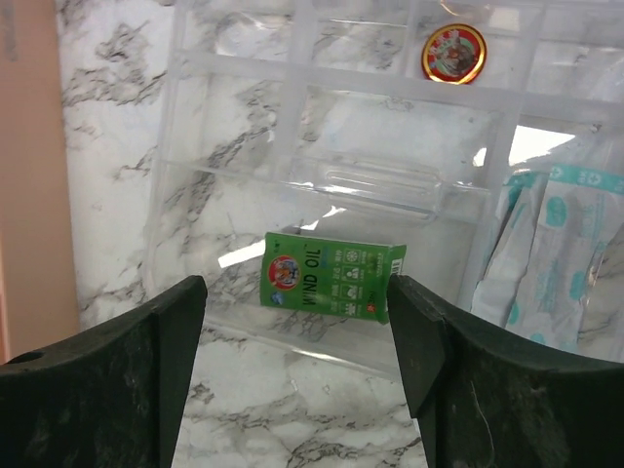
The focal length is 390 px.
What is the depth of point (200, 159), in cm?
19.9
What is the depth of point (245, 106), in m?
0.190
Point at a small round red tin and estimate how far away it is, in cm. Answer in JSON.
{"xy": [455, 49], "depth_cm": 15.5}
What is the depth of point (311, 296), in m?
0.167
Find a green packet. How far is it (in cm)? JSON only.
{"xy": [310, 273], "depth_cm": 16.6}
